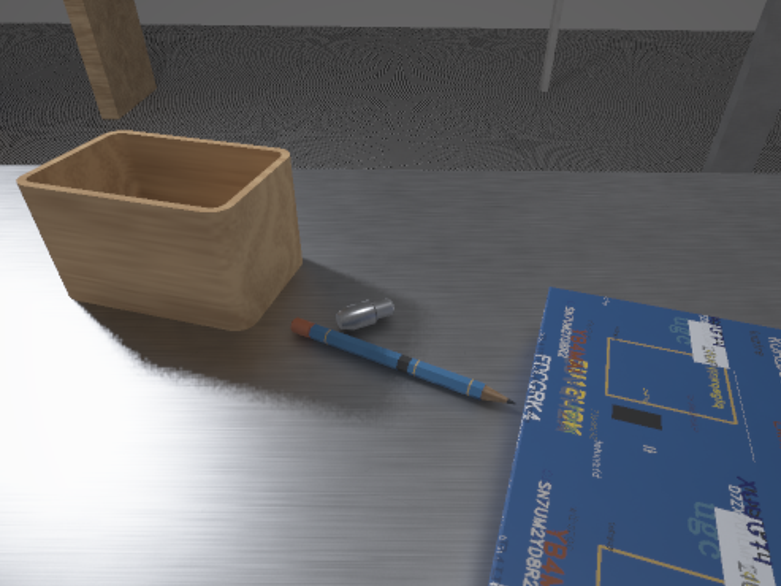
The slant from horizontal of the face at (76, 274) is 90°.
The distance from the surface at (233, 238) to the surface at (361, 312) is 8.4 cm.
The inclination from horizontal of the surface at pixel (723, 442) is 0°.
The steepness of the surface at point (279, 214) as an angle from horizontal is 90°.
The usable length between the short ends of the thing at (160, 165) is 12.6 cm.
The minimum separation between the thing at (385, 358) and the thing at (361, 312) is 0.5 cm.
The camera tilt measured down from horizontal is 35°.
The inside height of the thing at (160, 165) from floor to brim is 7.4 cm.
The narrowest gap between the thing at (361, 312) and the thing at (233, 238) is 4.9 cm.
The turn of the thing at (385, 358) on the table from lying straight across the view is 28°.
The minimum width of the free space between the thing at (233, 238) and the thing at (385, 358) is 2.5 cm.
